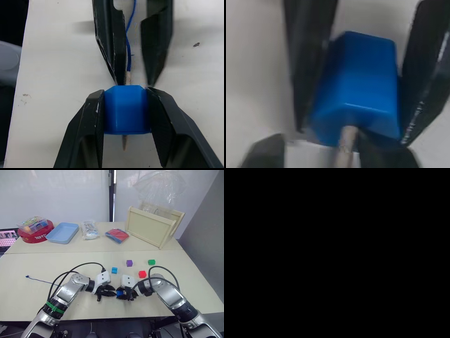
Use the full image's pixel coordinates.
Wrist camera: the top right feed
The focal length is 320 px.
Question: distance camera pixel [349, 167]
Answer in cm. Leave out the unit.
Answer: 10.1

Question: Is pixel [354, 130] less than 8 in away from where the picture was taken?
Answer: Yes

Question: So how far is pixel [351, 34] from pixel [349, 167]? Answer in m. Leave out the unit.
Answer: 0.043

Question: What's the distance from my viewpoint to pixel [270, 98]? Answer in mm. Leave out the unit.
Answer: 117

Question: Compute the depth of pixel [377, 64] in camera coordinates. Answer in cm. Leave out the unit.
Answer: 10.1

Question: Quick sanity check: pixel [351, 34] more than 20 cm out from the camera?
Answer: No

